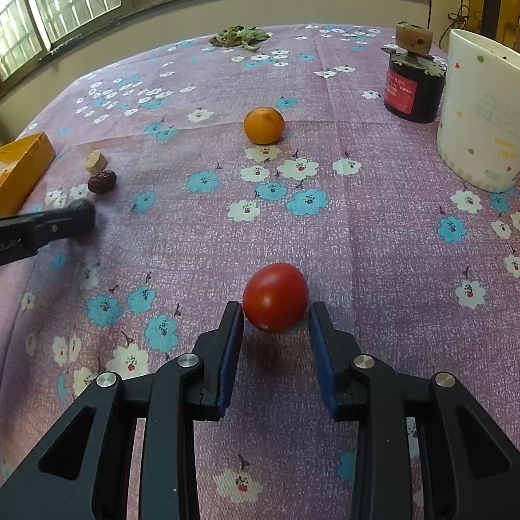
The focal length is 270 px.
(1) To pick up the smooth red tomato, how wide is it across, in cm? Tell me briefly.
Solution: The real-world width of the smooth red tomato is close to 2.8 cm.
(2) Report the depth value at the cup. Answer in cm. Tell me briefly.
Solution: The depth of the cup is 11.2 cm.
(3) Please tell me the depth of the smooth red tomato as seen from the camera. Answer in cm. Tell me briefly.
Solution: From the viewpoint of this photo, the smooth red tomato is 10.7 cm away.
